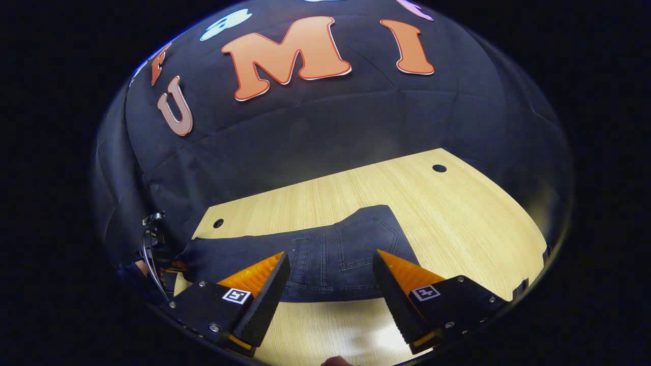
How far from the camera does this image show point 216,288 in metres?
0.064

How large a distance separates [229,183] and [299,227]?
0.401 metres

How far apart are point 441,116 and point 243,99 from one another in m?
0.694

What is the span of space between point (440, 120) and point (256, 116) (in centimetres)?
65.5

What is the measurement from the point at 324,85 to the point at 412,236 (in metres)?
0.497

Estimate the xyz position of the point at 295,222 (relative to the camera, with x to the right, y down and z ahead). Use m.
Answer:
(-0.088, 0.115, 0.443)

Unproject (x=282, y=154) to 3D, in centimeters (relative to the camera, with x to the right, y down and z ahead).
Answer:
(-15.2, -12.5, 53.2)

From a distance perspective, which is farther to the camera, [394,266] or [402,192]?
[402,192]

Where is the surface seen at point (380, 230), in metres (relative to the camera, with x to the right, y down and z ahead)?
(0.111, 0.100, 0.312)

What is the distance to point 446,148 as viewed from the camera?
546 mm

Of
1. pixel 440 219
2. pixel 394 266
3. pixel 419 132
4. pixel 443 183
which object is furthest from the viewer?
pixel 419 132

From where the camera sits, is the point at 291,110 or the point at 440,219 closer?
the point at 440,219

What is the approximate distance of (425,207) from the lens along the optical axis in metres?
0.356

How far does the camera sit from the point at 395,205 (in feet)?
1.306

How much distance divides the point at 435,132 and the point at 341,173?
420 millimetres

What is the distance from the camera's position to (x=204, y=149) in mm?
480

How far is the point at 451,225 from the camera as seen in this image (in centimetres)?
28.7

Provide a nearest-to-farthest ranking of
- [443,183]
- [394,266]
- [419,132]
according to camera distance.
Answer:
[394,266], [443,183], [419,132]

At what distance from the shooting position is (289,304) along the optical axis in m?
0.227

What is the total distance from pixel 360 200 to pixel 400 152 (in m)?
0.283

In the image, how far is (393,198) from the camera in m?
0.420

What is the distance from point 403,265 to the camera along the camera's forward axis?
109mm

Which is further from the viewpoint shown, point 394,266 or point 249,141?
point 249,141
